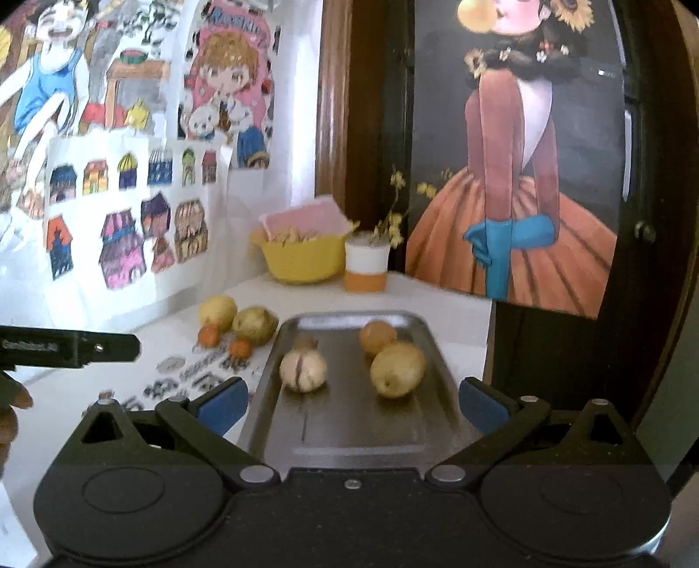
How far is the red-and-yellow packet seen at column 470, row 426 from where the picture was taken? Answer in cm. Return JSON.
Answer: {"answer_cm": null}
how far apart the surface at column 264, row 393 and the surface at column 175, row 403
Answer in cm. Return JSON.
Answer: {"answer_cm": 24.0}
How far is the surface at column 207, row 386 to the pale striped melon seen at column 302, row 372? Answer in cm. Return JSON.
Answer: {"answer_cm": 11.5}
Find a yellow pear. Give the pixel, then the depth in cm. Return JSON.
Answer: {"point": [398, 369], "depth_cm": 30.8}
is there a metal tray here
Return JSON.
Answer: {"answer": true}
